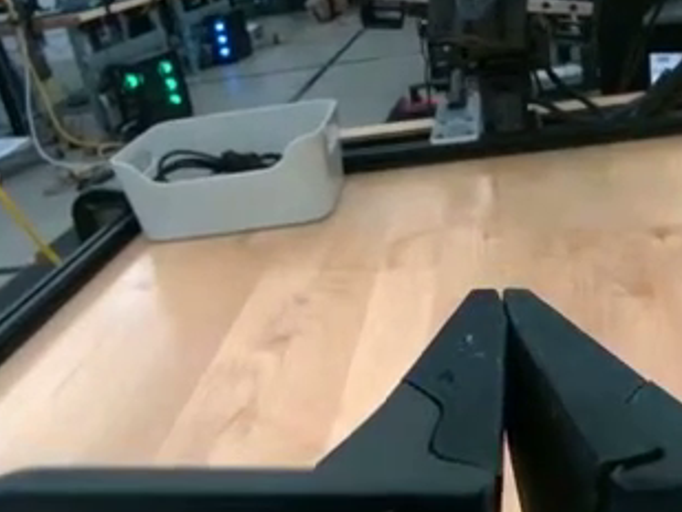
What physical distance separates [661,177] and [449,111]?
274 millimetres

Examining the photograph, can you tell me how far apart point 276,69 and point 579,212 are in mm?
4891

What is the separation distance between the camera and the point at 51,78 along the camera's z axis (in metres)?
4.646

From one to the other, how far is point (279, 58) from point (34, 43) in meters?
1.791

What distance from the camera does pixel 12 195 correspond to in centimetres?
398.8

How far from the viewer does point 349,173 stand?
75.2 centimetres

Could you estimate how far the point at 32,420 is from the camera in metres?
0.449

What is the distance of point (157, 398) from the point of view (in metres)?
0.443

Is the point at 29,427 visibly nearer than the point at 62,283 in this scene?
Yes

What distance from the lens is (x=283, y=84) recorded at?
481.1 centimetres

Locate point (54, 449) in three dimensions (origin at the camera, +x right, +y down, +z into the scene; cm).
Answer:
(-15.5, 10.4, 41.9)

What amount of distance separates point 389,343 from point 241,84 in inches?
187.87

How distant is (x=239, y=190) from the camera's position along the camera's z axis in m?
0.638

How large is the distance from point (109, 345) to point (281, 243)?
16.6 centimetres

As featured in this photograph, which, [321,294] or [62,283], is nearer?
[321,294]

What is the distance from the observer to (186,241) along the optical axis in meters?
0.663

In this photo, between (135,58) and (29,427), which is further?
(135,58)

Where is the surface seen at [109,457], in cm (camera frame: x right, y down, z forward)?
(-12.0, 10.5, 40.1)

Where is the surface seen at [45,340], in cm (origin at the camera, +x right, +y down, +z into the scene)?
(-20.8, 5.9, 54.0)

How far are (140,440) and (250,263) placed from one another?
0.692ft

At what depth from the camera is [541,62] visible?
676 millimetres

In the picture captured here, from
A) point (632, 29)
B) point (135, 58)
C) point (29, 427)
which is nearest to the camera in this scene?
point (29, 427)

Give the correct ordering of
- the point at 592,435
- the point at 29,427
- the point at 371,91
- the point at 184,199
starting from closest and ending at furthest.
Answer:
1. the point at 592,435
2. the point at 29,427
3. the point at 184,199
4. the point at 371,91
